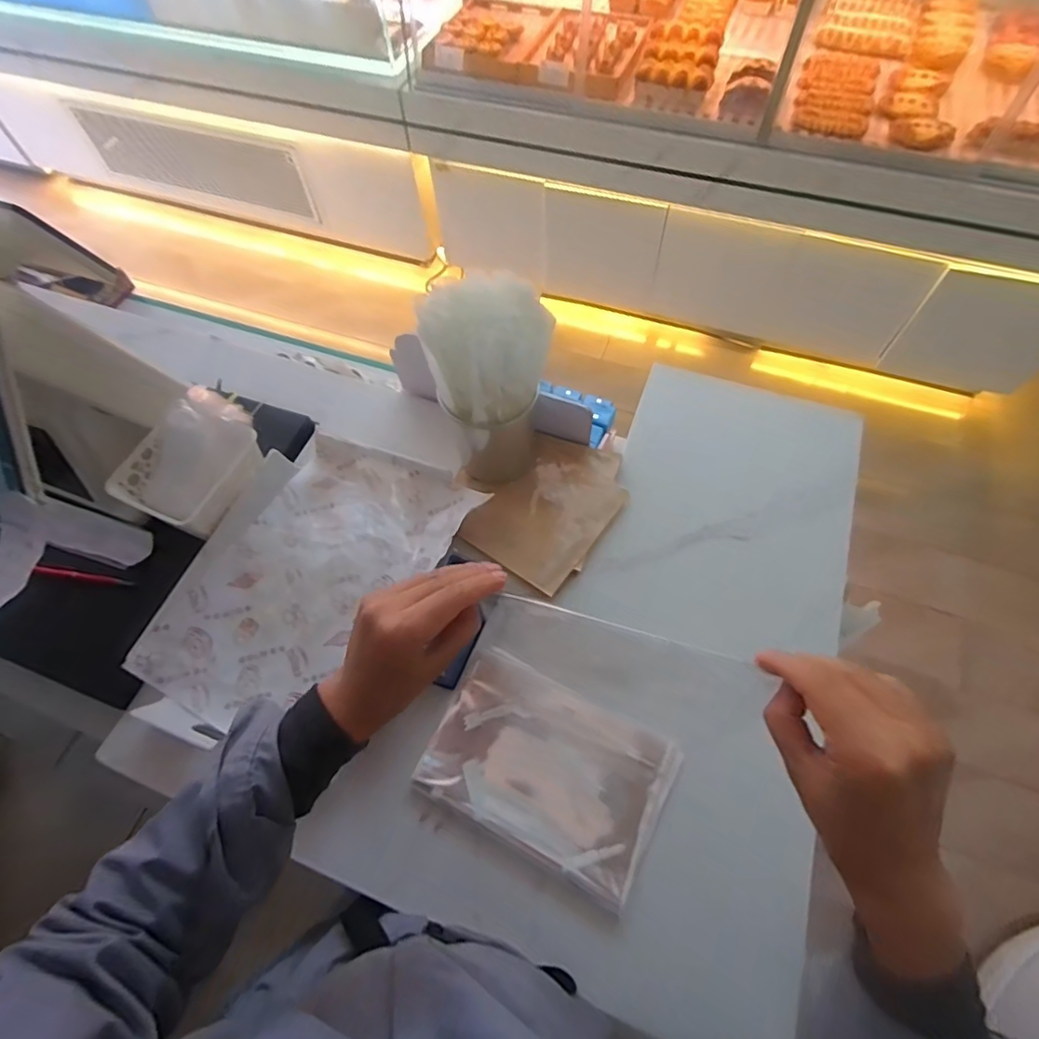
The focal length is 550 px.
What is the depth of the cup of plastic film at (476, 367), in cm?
64.1
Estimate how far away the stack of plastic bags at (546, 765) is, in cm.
57.1
